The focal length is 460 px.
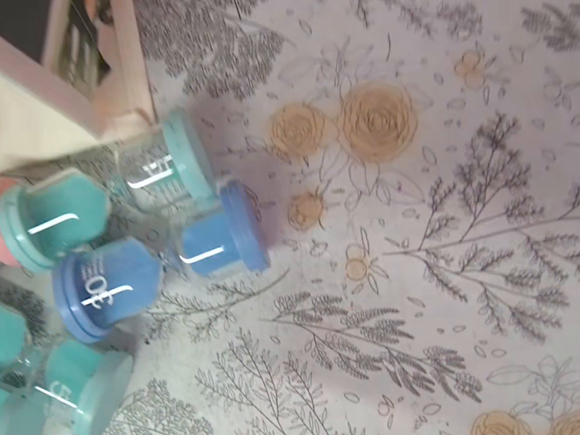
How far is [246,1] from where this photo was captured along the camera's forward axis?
0.250 meters

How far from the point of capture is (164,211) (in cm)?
22.8

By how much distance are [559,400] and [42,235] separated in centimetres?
26.9

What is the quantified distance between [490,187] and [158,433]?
0.214 m

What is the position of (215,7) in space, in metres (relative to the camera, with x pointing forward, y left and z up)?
(0.250, 0.042, 0.106)

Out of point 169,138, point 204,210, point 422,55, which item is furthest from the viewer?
point 422,55

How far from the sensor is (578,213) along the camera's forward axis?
0.816 feet

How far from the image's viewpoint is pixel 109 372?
0.213 meters

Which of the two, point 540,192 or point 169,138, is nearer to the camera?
point 169,138

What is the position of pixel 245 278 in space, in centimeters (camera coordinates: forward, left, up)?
(24.7, 2.5, -3.1)

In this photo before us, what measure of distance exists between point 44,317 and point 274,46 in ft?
0.628

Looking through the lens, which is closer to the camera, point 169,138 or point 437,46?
point 169,138

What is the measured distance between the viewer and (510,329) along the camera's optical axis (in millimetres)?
247

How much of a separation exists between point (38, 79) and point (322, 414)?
201 mm

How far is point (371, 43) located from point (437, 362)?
15.8 centimetres

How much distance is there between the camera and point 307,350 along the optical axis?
24.7cm

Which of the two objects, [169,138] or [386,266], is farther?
[386,266]

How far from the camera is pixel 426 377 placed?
0.808 ft

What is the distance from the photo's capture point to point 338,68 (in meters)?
0.250

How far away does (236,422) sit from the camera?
0.805ft

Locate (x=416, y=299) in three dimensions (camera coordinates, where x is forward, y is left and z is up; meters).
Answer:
(0.247, -0.063, -0.040)

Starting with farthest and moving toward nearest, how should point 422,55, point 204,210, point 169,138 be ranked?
point 422,55 > point 204,210 > point 169,138

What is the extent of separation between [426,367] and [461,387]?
0.77 inches
